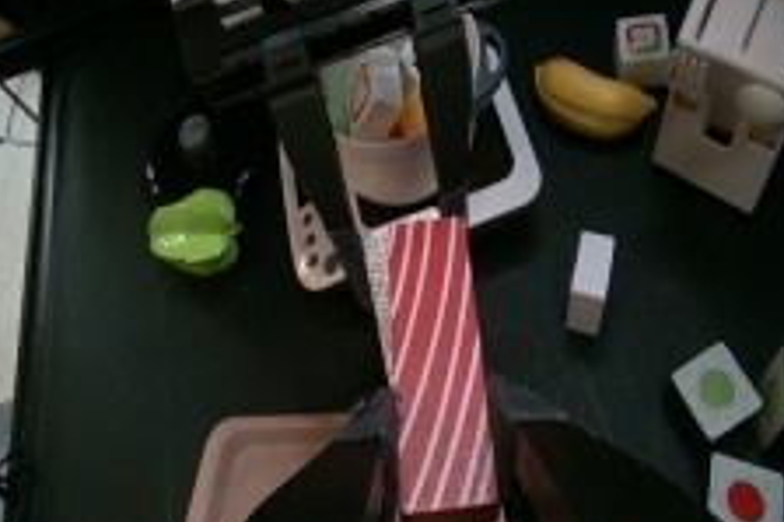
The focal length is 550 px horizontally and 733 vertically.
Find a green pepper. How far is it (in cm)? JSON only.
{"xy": [197, 232], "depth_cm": 44.0}
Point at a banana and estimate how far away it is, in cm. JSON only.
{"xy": [600, 92], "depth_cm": 43.2}
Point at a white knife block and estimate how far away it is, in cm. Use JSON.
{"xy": [757, 40], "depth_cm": 33.0}
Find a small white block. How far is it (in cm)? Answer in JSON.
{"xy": [593, 278], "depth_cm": 35.7}
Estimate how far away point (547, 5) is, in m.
0.526
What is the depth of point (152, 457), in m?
0.397
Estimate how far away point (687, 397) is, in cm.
33.2
